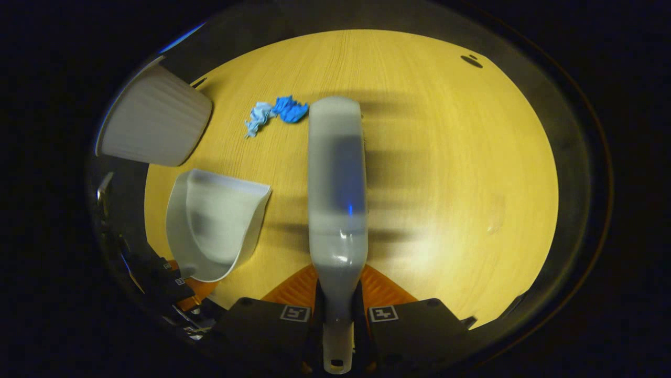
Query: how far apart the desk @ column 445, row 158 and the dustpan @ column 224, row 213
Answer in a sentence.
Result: The desk @ column 445, row 158 and the dustpan @ column 224, row 213 are 303 mm apart.
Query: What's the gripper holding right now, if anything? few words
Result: a long grey-white tool with a handle
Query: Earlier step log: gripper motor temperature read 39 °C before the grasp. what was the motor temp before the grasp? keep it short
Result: 39 °C
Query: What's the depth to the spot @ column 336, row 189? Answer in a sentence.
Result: The z-distance from the camera to the spot @ column 336, row 189 is 98 mm.
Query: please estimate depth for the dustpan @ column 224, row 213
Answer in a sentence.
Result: From where the picture was taken, the dustpan @ column 224, row 213 is about 199 mm away.
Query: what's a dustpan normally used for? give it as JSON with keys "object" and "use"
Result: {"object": "dustpan", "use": "collecting swept-up dirt and debris"}
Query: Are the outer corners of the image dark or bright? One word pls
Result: Dark
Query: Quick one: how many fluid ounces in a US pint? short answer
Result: 16 fluid ounces
